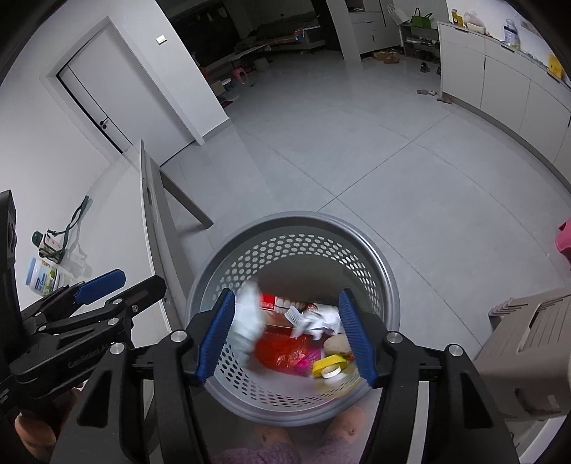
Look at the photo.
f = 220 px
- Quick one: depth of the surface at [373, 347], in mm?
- 77 mm
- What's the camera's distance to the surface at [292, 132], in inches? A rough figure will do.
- 64 in
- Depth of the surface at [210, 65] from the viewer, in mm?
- 3860 mm
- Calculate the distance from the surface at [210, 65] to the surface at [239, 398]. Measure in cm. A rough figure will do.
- 616 cm
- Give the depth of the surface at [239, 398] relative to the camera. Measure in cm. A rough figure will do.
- 20 cm
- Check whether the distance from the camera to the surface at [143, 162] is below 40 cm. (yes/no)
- No
